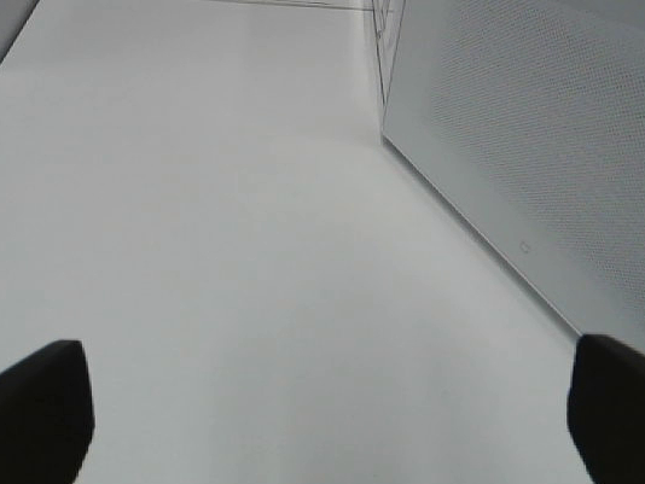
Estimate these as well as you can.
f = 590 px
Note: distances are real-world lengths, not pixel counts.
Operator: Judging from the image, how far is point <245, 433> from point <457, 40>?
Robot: 287 mm
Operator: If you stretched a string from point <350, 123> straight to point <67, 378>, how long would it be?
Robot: 448 mm
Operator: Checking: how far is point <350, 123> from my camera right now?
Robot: 533 mm
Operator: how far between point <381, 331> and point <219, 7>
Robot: 430 mm
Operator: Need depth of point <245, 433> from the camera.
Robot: 347 mm
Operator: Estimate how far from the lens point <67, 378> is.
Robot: 111 mm
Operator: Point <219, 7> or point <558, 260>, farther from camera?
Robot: point <219, 7>
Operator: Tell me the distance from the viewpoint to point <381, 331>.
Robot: 396 mm
